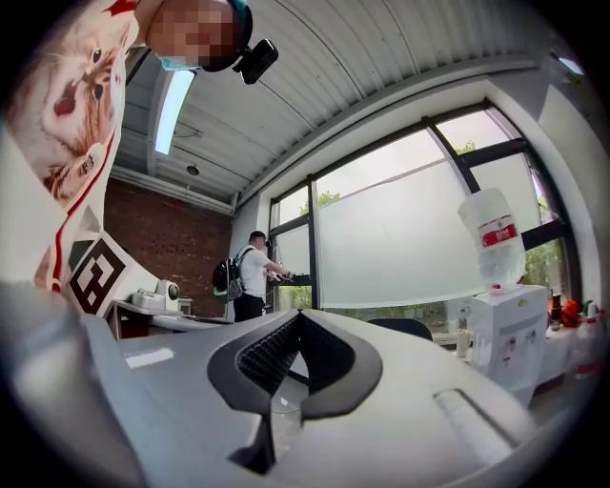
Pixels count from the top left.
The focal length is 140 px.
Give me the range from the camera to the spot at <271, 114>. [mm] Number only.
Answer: 1385
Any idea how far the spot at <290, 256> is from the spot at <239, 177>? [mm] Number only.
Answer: 1731
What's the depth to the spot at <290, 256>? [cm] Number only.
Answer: 210.0
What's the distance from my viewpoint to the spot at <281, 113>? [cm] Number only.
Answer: 138.5
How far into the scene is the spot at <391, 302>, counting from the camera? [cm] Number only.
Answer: 109.9
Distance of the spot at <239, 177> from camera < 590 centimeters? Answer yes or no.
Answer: yes
